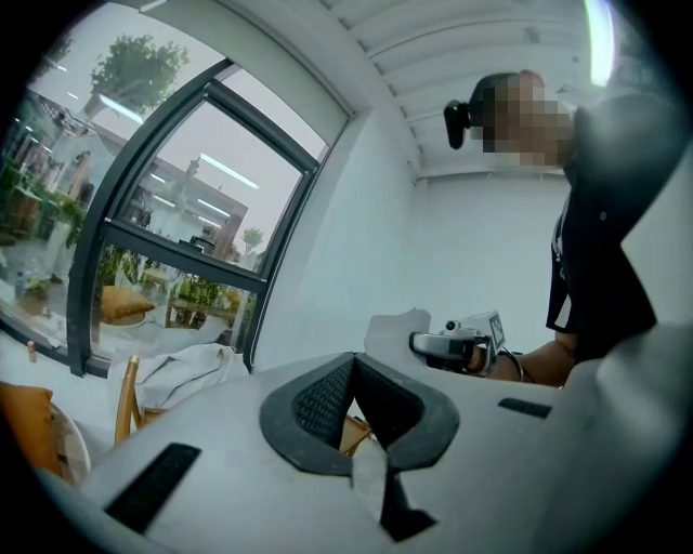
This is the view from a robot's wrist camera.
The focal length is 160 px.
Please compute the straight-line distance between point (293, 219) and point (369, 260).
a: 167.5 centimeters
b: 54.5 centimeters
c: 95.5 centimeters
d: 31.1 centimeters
b
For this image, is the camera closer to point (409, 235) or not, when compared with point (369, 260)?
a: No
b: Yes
a
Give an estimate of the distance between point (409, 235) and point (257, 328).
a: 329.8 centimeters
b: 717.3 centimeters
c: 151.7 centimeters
c
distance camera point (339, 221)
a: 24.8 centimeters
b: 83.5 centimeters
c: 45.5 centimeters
b
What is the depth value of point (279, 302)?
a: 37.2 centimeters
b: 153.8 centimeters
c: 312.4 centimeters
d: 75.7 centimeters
d
